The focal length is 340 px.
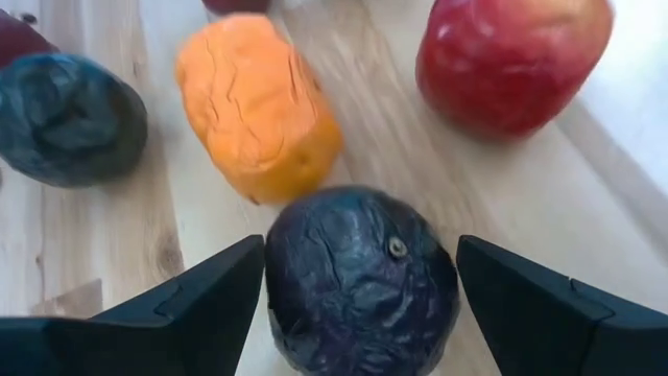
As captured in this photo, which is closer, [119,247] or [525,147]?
[525,147]

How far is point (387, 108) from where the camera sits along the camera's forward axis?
16.5cm

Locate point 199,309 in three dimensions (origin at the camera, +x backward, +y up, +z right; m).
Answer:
(-0.064, -0.023, -0.026)

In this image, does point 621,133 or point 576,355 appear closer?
point 576,355

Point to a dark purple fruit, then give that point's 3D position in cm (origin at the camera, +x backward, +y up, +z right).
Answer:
(360,304), at (-8.8, -2.9, 0.6)

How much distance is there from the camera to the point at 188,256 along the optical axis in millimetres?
158

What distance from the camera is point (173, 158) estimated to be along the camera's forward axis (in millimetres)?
180

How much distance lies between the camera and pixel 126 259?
16.4cm

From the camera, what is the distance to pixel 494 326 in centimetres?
8.6

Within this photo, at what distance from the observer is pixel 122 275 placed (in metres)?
0.162

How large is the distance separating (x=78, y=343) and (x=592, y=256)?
0.502 feet

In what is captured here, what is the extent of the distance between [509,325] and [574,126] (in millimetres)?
106

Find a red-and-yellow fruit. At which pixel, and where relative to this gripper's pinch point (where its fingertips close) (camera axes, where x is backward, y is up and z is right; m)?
[506, 56], offset (0.008, 0.060, 0.042)

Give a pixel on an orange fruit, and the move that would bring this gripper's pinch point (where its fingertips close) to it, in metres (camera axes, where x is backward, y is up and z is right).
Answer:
[256, 104], offset (-0.012, 0.050, -0.039)

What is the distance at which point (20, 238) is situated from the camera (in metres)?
0.182

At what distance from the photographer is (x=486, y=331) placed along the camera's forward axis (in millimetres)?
90

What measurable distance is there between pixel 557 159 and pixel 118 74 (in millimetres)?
249

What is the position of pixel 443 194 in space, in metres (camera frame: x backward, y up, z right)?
(-0.145, -0.001, 0.046)

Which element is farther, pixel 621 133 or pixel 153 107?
pixel 153 107

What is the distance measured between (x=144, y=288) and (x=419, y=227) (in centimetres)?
13.2
